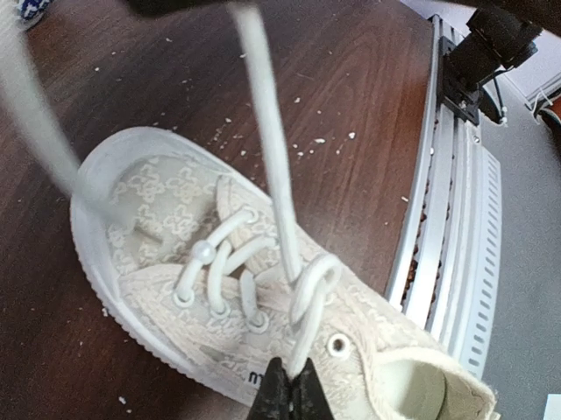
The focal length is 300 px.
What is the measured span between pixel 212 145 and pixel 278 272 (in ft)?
0.374

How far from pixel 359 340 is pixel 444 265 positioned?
0.536 feet

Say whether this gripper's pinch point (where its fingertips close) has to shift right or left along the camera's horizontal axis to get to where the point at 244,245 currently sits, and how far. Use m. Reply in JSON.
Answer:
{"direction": "left", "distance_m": 0.019}

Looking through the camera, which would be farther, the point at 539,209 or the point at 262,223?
the point at 539,209

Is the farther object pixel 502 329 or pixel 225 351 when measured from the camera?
pixel 502 329

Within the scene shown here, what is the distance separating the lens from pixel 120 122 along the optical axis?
0.570ft

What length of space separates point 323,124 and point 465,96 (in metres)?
0.240

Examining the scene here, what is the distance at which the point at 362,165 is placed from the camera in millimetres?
229

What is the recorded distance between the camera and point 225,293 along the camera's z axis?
0.110 metres

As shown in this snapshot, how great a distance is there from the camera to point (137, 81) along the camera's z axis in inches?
7.39

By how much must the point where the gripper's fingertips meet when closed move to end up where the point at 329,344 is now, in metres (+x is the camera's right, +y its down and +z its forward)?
(0.014, -0.008, 0.006)

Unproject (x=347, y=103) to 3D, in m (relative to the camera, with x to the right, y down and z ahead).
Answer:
(0.053, -0.104, 0.249)

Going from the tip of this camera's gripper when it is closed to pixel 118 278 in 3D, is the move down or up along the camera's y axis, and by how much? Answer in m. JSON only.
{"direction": "up", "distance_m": 0.028}

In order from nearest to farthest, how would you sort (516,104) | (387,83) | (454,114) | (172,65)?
(172,65)
(387,83)
(454,114)
(516,104)

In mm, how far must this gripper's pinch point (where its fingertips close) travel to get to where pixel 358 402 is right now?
31

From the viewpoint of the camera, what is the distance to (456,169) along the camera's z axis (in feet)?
0.895

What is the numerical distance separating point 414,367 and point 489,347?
0.151 metres

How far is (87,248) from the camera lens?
0.106 metres

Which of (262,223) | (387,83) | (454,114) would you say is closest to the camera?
(262,223)

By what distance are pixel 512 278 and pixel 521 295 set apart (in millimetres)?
28

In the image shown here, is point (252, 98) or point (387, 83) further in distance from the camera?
point (387, 83)

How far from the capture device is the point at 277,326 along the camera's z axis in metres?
0.104

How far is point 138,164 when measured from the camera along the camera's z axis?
12.0 centimetres

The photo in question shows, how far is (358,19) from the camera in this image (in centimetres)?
31.9

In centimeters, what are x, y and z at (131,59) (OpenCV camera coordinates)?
(-12.7, -13.0, 19.3)

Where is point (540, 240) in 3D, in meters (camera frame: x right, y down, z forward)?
(0.342, 0.029, 0.300)

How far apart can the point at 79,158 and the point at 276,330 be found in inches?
6.42
